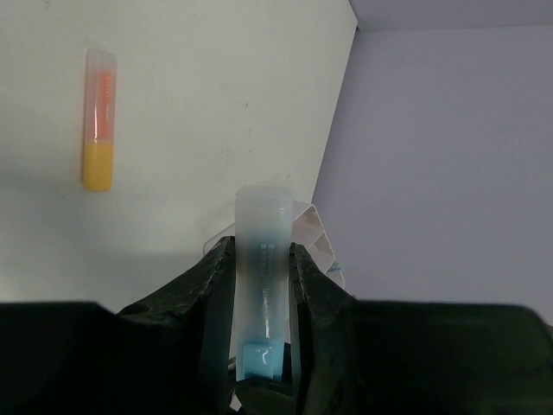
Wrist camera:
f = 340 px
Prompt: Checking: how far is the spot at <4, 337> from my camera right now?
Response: ~3.2 cm

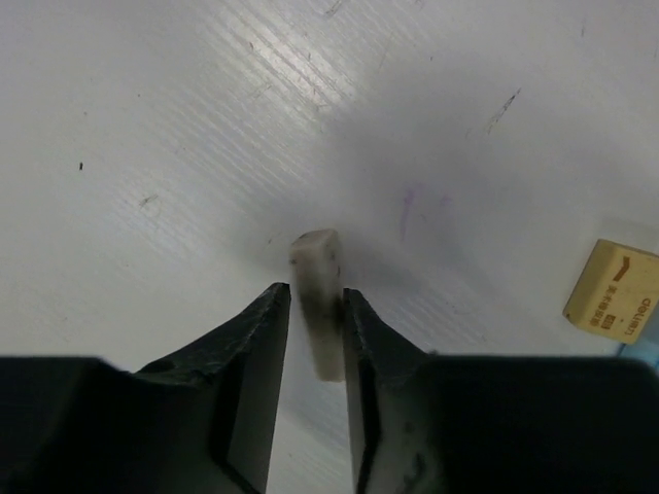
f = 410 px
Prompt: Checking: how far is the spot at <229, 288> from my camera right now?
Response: ~16.3 cm

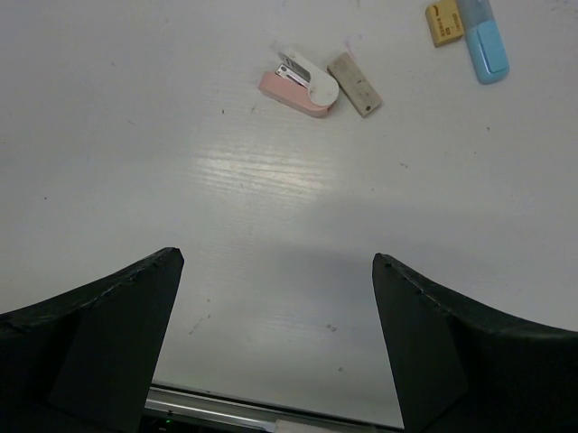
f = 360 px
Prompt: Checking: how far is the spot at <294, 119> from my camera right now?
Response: ~31.7 cm

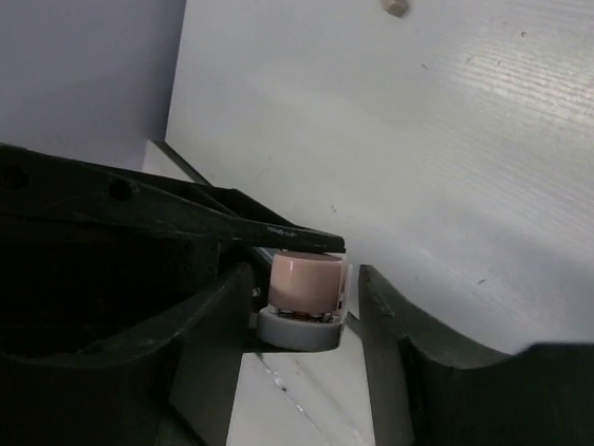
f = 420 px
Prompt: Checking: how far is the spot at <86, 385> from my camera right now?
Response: ~4.8 cm

